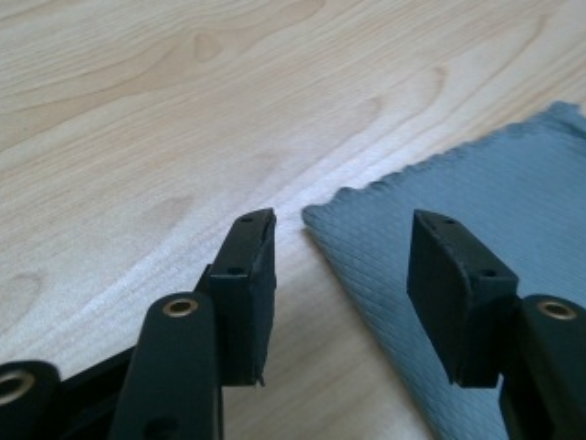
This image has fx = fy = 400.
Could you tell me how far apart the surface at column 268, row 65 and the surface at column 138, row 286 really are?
0.099 m

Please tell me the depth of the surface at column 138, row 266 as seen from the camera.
0.127 m

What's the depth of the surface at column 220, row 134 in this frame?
0.148 m

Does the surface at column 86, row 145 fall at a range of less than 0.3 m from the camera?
yes

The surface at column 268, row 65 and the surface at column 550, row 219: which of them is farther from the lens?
the surface at column 268, row 65

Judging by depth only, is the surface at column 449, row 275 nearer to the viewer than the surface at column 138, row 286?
yes

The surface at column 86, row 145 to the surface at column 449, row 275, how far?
0.129 m

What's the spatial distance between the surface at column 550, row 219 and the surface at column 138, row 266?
0.143 m

